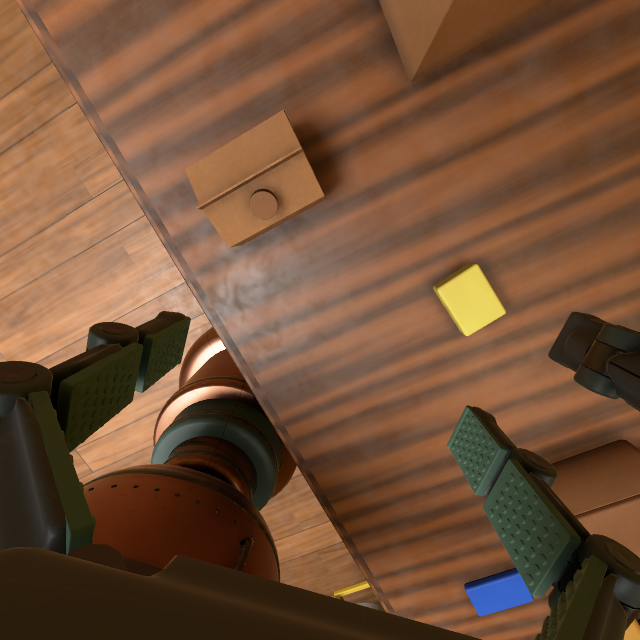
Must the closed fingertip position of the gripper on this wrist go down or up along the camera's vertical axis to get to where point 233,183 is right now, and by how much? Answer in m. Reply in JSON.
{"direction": "up", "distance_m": 0.180}

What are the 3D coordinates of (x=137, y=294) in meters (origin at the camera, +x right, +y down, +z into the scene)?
(-0.674, -0.094, 1.263)

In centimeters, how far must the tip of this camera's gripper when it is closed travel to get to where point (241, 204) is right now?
28.2

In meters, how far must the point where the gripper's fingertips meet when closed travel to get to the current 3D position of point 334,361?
0.336

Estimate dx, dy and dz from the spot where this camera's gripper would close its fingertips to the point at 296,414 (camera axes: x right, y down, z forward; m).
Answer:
(-0.038, 0.115, 0.360)

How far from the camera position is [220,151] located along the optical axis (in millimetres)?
379

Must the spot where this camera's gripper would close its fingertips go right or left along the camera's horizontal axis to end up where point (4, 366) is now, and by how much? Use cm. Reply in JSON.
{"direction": "left", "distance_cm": 8.1}

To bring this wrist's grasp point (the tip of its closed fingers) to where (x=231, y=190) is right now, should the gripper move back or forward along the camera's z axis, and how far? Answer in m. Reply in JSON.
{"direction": "forward", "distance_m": 0.197}

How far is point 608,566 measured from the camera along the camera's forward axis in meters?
0.090

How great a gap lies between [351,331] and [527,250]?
0.832ft

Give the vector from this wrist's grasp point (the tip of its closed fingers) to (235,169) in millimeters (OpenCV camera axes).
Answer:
(-94, -195, 206)

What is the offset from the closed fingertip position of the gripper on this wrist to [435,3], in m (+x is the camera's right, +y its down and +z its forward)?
(0.092, -0.288, 0.110)

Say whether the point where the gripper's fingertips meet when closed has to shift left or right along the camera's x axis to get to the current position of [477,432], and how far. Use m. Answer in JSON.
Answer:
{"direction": "right", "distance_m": 0.068}

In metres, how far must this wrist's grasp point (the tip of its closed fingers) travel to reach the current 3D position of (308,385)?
0.353

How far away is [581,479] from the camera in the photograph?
482 millimetres

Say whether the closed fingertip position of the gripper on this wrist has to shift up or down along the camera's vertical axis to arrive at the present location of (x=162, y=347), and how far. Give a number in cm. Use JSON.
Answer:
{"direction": "up", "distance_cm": 2.0}

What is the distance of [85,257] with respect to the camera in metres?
1.236

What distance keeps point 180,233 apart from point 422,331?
0.360m

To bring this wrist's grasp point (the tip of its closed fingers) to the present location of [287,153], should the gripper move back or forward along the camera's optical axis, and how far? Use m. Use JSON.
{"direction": "forward", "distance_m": 0.195}

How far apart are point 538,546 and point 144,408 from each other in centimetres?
153.1
